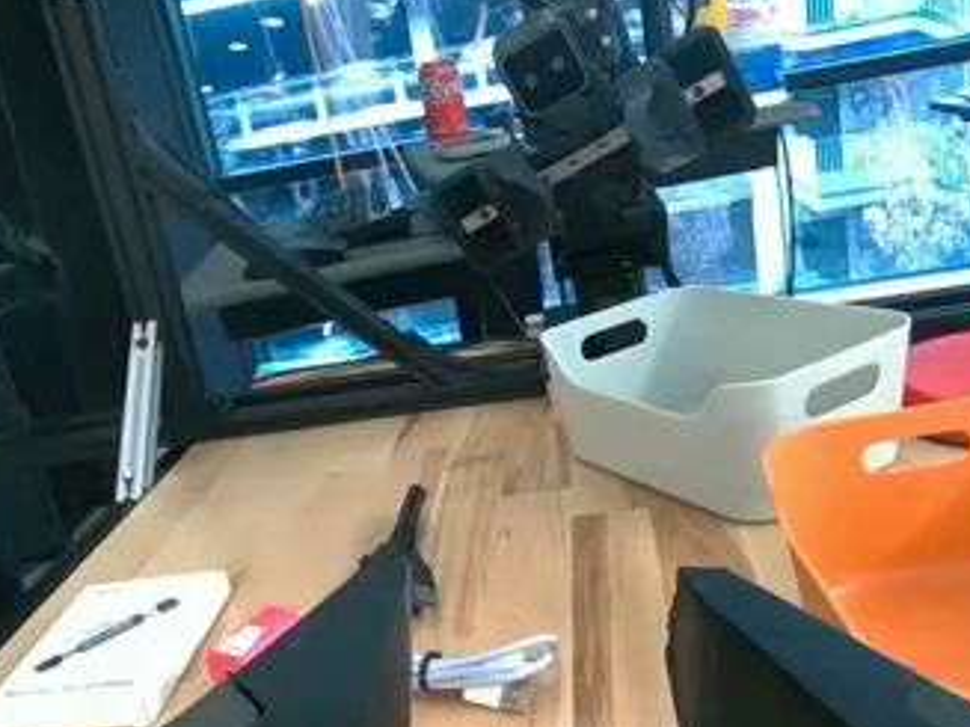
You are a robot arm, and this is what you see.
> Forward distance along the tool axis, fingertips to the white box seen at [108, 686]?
Approx. 0.275 metres.
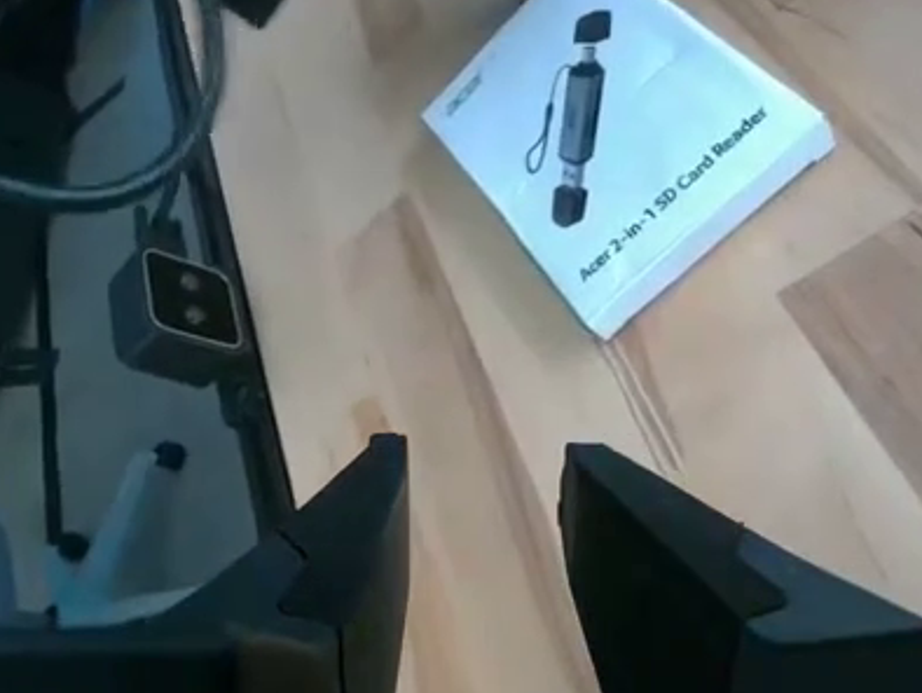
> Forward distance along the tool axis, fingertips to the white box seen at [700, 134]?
Approx. 0.129 metres.
